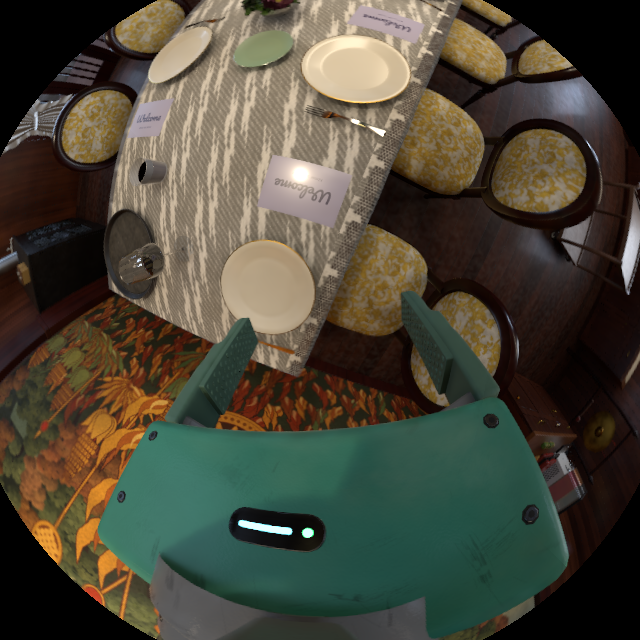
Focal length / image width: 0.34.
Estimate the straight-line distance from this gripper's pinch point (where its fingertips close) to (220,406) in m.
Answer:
0.086

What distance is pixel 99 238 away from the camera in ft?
3.626

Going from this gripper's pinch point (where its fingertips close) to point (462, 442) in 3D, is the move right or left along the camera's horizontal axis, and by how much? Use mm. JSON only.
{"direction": "right", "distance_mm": 27}

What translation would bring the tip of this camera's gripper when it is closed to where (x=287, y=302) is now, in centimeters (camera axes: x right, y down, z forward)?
(-9.1, -4.7, 43.3)

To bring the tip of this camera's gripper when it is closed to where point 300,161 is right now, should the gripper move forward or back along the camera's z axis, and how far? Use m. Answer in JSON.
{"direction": "forward", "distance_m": 0.268}

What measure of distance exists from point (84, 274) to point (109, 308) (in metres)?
0.567

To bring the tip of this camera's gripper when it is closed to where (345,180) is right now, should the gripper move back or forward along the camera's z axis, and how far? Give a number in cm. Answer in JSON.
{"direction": "forward", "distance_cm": 28.2}

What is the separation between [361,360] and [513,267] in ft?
4.571

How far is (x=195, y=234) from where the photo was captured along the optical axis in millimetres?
517

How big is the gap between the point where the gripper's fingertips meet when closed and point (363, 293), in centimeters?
72.4

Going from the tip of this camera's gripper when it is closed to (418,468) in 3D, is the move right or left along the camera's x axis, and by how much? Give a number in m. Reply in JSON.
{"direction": "right", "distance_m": 0.016}

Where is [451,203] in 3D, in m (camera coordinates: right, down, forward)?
(0.795, -0.704, 1.008)

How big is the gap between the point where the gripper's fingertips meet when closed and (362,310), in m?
0.752

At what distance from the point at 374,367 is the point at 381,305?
88.6cm

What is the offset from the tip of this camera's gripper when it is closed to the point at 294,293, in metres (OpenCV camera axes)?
(-0.070, -0.069, 0.419)

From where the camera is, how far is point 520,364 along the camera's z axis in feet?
4.842

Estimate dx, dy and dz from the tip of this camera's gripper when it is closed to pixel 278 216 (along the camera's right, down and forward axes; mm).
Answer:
(-105, -254, 337)

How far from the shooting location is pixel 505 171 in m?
0.408

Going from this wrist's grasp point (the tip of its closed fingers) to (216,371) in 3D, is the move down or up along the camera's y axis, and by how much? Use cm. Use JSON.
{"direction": "down", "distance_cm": 2.7}

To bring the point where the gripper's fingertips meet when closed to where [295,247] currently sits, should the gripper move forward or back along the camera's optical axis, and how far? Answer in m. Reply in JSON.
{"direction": "forward", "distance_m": 0.372}
